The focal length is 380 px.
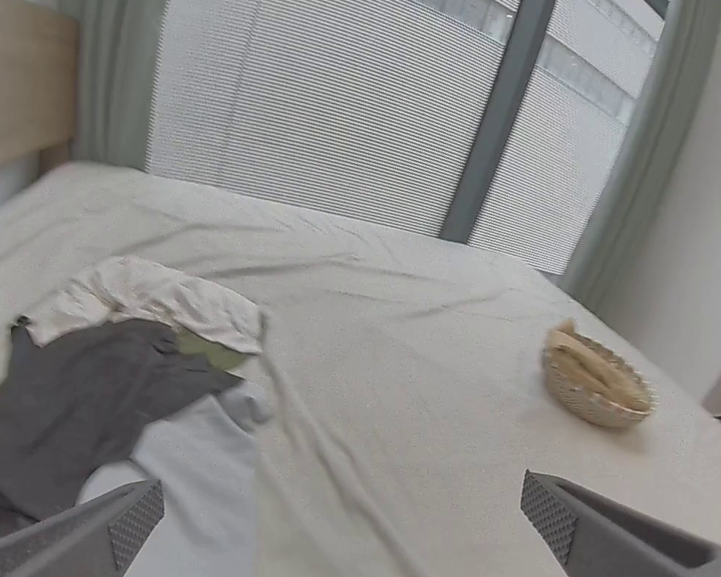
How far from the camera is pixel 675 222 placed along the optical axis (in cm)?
169.8

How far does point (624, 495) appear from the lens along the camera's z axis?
498 millimetres

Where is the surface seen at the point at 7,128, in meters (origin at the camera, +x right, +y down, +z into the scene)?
(-0.836, -0.388, 0.650)

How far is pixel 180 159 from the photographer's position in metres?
1.293

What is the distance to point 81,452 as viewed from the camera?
279 millimetres

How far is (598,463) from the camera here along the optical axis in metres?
0.556

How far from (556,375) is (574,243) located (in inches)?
60.44

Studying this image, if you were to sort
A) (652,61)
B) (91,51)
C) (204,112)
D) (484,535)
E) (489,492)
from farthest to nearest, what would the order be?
(652,61)
(204,112)
(91,51)
(489,492)
(484,535)

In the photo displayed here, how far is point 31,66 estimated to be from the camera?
2.256 feet

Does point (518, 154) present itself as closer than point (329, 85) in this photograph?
No

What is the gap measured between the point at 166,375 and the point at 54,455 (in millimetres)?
159

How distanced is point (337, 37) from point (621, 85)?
144.0cm

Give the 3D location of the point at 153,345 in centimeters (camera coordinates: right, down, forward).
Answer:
(-25.9, 7.2, 43.7)

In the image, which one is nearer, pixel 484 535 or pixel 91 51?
pixel 484 535

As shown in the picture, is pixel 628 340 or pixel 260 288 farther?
pixel 628 340

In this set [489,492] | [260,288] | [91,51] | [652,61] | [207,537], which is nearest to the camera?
[207,537]

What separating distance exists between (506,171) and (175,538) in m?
1.760

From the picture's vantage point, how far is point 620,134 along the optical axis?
171.8 centimetres

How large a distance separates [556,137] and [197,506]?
75.93 inches

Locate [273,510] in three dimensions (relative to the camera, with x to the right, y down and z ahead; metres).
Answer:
(-0.086, 0.225, 0.348)

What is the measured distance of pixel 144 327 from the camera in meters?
0.447

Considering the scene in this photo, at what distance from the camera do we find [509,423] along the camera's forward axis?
598 millimetres

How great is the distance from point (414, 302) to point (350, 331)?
0.824ft
